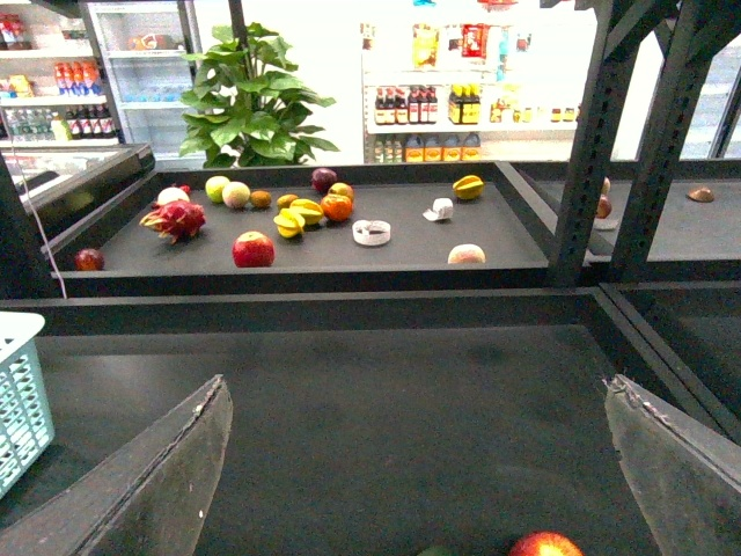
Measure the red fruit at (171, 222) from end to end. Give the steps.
True size ≈ 13.4 cm
Edge pixels: (153, 229), (202, 212)
Apparent size = √((202 − 153)² + (229 − 212)²) = 52 px
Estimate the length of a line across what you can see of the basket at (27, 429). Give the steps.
True size ≈ 20.1 cm
Edge pixels: (27, 313), (27, 468)
Apparent size = 468 − 313 = 155 px
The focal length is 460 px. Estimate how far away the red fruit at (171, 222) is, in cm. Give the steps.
Depth = focal length × true size / apparent size = 460 × 13.4 / 52 = 118.5 cm
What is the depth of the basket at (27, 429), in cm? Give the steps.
Depth = focal length × true size / apparent size = 460 × 20.1 / 155 = 59.7 cm
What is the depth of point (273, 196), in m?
1.521
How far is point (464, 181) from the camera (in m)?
1.492
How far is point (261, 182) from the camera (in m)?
1.607
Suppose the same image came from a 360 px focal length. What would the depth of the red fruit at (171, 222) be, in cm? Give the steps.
Depth = focal length × true size / apparent size = 360 × 13.4 / 52 = 92.8 cm
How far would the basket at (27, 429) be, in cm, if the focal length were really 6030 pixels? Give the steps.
Depth = focal length × true size / apparent size = 6030 × 20.1 / 155 = 782.0 cm
